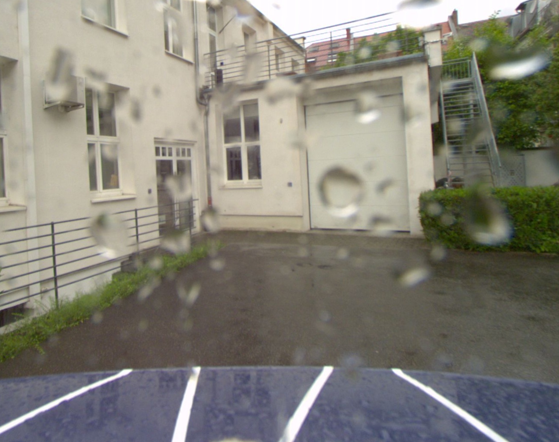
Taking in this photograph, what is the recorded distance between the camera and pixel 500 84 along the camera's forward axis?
18.5 m

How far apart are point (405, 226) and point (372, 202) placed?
0.89 meters

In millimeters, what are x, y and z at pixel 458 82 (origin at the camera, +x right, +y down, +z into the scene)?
(6657, -5383, 16247)

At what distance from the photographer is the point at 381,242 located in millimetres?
9912

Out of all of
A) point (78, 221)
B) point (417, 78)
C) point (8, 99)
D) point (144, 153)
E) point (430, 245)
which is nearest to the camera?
point (8, 99)

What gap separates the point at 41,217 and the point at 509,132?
18.2 metres

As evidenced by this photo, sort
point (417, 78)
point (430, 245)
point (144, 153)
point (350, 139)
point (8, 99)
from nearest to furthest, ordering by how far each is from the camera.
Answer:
point (8, 99), point (430, 245), point (144, 153), point (417, 78), point (350, 139)

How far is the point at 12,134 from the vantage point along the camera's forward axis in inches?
216

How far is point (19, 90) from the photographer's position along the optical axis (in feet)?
17.5

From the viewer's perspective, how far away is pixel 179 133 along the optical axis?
32.9 feet

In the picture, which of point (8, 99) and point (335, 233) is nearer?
point (8, 99)

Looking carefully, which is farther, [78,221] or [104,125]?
[104,125]

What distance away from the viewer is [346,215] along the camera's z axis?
1080 centimetres

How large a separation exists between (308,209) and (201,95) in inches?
176

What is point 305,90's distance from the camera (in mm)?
9919

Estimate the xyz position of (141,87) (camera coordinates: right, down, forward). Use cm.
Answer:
(-317, -306, 830)

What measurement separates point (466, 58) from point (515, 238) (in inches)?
550

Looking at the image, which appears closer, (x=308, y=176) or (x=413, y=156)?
(x=413, y=156)

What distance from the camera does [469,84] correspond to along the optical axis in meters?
16.0

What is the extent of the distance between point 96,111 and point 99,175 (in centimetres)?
140

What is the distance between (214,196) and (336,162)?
137 inches

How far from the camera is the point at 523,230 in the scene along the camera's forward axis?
7.20 m

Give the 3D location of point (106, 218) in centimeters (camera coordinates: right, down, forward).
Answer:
(-351, -2, 742)
